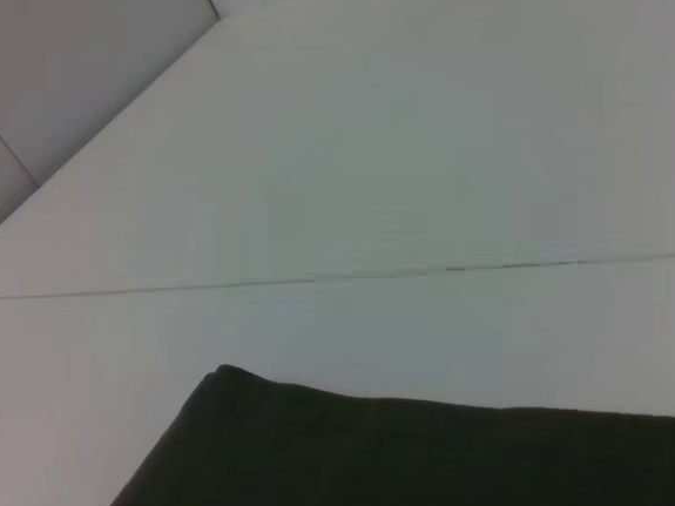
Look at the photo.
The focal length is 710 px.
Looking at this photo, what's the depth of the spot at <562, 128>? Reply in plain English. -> 45cm or so.
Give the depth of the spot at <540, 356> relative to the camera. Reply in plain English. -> I'd estimate 30cm.
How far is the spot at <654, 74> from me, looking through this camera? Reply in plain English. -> The camera is 45cm from the spot at <654, 74>.
